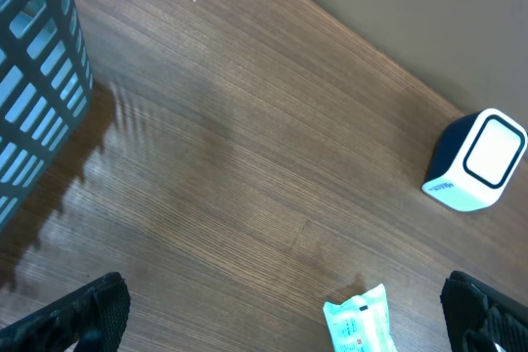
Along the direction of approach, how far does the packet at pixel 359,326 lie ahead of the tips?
about 195 mm
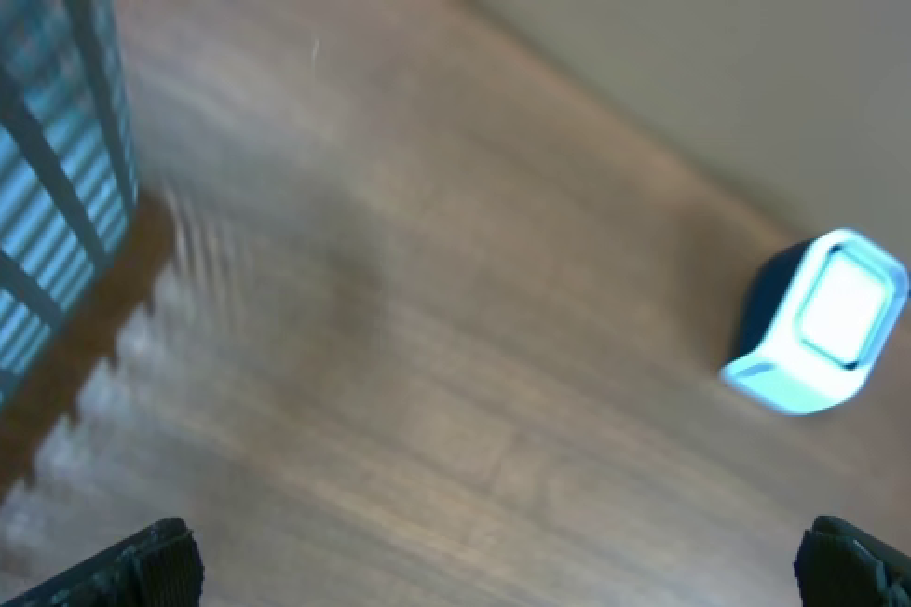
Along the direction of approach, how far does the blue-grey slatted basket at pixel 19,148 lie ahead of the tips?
about 133 mm
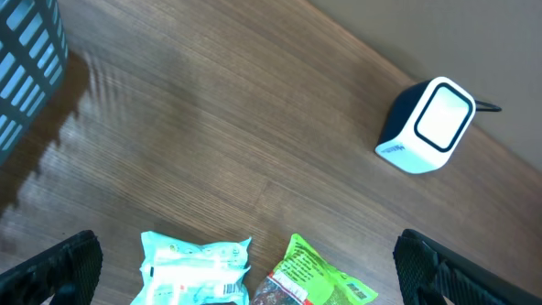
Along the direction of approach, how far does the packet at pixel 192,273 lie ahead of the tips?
about 148 mm
